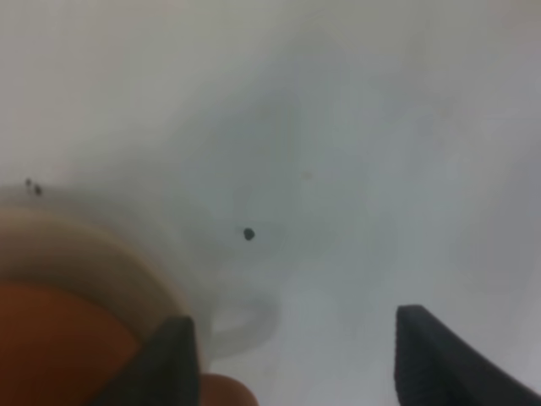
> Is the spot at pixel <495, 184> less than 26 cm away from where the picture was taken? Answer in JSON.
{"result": true}
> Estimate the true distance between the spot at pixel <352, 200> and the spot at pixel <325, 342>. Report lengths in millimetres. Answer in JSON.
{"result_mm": 52}
